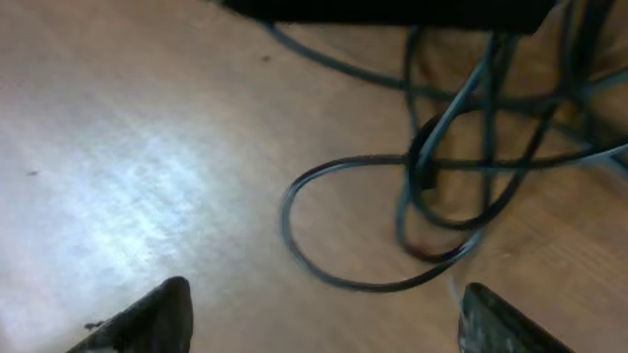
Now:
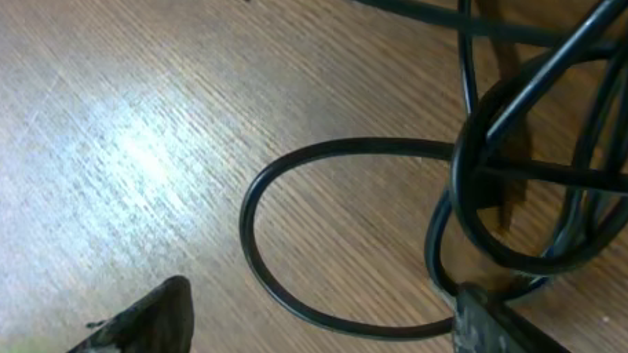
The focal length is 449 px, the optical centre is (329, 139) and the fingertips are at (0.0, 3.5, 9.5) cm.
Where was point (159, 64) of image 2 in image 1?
[201, 107]
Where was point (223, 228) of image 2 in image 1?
[255, 223]
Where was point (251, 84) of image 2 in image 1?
[271, 120]
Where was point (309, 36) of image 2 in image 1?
[312, 85]
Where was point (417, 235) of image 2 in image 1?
[387, 214]
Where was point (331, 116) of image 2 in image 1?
[329, 141]
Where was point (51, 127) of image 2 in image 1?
[114, 157]
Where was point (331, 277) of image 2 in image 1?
[332, 248]
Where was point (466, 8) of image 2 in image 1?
[409, 81]
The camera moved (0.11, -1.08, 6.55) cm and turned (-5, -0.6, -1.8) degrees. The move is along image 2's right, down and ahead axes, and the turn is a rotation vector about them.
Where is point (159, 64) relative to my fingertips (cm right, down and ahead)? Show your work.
In image 1: (201, 107)
Lens distortion: small
Corrected for the turn = (201, 107) rotated by (5, 0.6, 1.8) degrees = (206, 63)
Parallax in x = 206 - 159 = 47 px
Pixels from centre = 206 - 329 = -123 px
Depth = (focal length * move right - pixels from centre * move ahead) / parallax = (449 * 0.11 - (-123) * 6.55) / 47 = (49.39 - (-805.65)) / 47 = 855.04 / 47 = 18.2 cm
Right of the camera = (x - centre x) * depth / focal length = (159 - 329) * 18.2 / 449 = -6.9 cm
Down from the camera = (y - centre y) * depth / focal length = (64 - 139) * 18.2 / 449 = -3.0 cm
Offset = (right, down, depth) - fingertips = (-6.9, -3.0, 18.2) - (0.0, 3.5, 9.5) = (-6.9, -6.5, 8.7) cm
Between the fingers? no
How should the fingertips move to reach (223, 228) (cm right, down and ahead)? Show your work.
In image 1: (255, 223)
Lens distortion: small
Corrected for the turn = (255, 223) rotated by (5, 0.6, 1.8) degrees = (259, 181)
Parallax in y = 181 - 228 = -47 px
Pixels from centre = 181 - 139 = 42 px
Depth = (focal length * move down - pixels from centre * move ahead) / parallax = (449 * (-1.08) - 42 * 6.55) / (-47) = (-484.92 - 275.1) / (-47) = -760.02 / (-47) = 16.2 cm
Right of the camera = (x - centre x) * depth / focal length = (223 - 329) * 16.2 / 449 = -3.8 cm
Down from the camera = (y - centre y) * depth / focal length = (228 - 139) * 16.2 / 449 = 3.2 cm
Offset = (right, down, depth) - fingertips = (-3.8, 3.2, 16.2) - (0.0, 3.5, 9.5) = (-3.8, -0.3, 6.7) cm
Between the fingers? no
